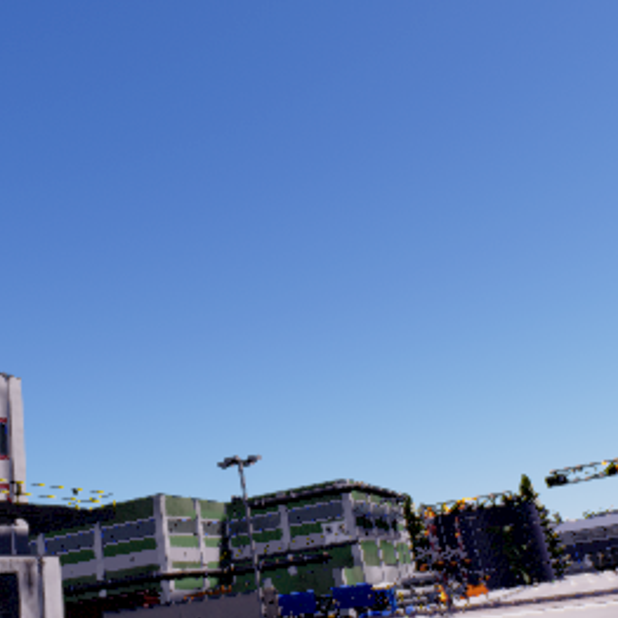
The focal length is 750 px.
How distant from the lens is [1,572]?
72.1 feet

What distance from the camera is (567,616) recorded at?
1664 inches

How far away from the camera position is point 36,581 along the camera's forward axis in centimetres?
2339

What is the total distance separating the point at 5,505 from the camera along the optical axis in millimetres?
29597

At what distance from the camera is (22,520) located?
34.4 meters

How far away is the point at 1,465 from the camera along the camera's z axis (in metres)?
34.4

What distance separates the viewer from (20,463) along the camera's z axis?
35390mm

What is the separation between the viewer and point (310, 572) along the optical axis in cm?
7979
